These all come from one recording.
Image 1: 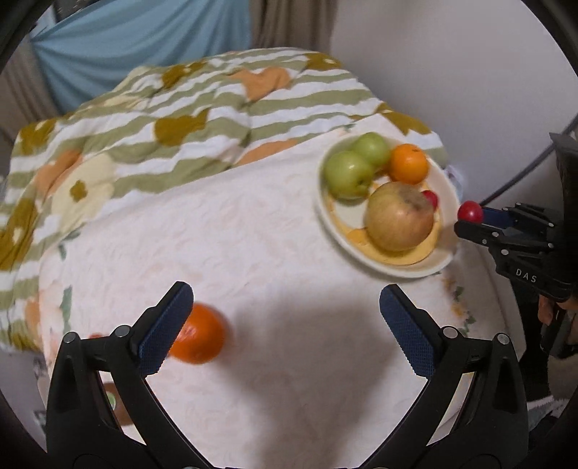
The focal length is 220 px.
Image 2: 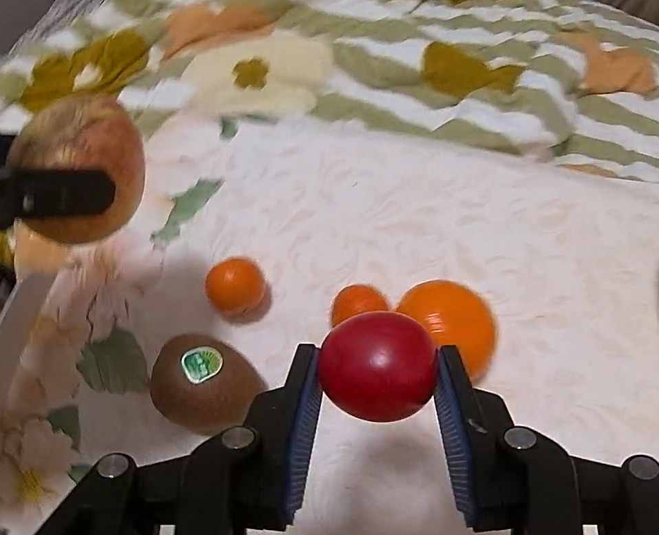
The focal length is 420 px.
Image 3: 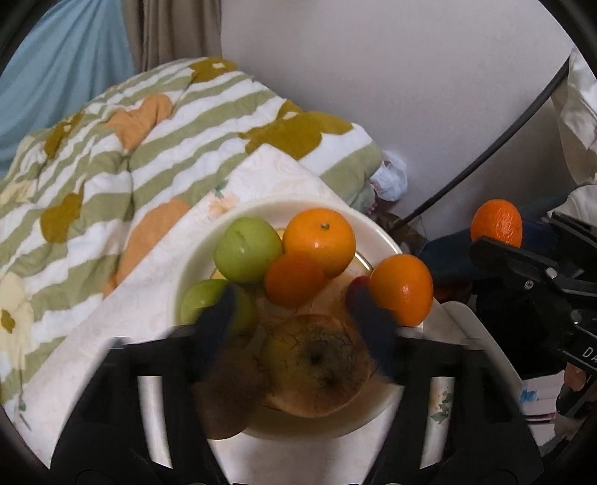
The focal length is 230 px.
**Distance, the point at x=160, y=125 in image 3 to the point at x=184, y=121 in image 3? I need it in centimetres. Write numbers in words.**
eight centimetres

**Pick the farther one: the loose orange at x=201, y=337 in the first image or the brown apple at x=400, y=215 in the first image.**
the brown apple

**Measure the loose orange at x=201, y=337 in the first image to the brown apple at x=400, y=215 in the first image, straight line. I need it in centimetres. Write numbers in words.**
twenty centimetres

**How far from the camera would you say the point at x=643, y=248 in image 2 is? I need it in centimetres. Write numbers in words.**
twenty-five centimetres

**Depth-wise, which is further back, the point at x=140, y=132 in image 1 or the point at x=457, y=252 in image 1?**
the point at x=140, y=132 in image 1

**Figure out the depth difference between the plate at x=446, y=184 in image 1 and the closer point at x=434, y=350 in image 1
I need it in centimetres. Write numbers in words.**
nineteen centimetres

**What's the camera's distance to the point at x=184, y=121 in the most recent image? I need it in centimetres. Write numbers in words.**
fifty-three centimetres

